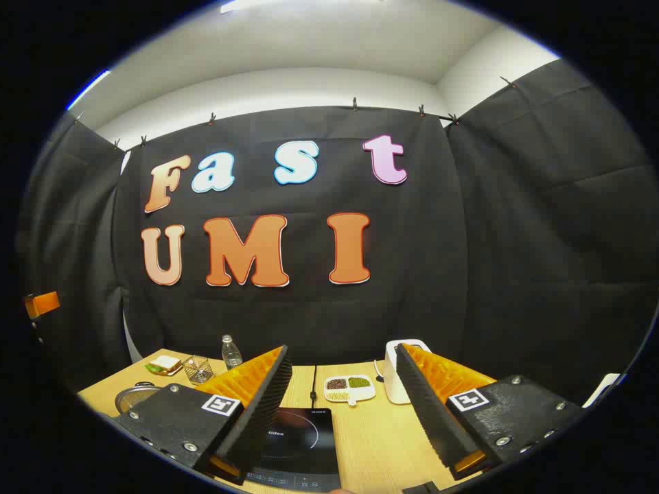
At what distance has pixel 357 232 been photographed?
81.6 centimetres

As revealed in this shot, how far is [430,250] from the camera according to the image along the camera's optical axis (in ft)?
2.651

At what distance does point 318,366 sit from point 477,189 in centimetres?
104.2

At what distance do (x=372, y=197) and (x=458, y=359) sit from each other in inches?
34.93

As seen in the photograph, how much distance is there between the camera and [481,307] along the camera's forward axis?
693mm

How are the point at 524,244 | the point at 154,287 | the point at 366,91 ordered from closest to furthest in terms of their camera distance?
the point at 524,244
the point at 154,287
the point at 366,91

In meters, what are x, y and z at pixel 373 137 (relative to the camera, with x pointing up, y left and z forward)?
(0.560, -0.193, 0.863)

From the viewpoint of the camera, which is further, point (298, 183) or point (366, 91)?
point (366, 91)

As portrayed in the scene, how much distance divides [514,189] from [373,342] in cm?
87.9

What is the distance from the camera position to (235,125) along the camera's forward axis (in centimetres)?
84.0

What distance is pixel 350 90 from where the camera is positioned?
100.0 centimetres

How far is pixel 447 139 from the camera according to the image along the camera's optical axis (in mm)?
907

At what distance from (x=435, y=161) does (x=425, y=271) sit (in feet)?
1.887

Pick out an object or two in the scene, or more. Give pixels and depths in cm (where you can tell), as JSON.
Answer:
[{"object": "sandwich", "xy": [164, 365]}, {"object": "cooktop", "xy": [300, 447]}, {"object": "bottle", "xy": [232, 352], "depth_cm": 54.5}, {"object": "pot", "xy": [136, 398]}]

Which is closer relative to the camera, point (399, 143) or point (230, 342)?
point (230, 342)

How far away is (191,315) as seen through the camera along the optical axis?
75.5 cm

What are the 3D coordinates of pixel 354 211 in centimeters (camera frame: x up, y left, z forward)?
(15.3, -9.5, 82.2)

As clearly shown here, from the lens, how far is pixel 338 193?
826mm
